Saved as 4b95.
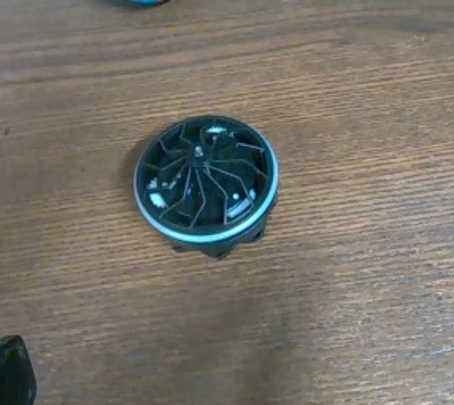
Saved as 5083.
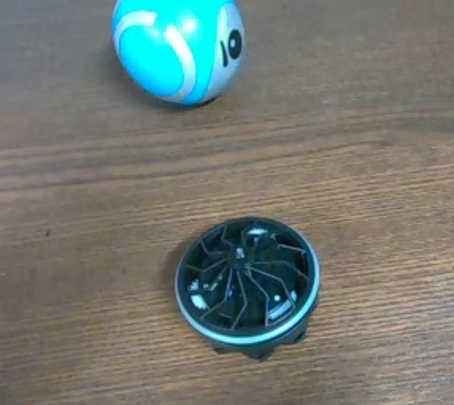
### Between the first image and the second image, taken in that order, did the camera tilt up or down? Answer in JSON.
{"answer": "up"}

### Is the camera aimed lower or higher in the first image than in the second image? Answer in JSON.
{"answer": "lower"}

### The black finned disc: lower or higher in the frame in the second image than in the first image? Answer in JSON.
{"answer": "lower"}

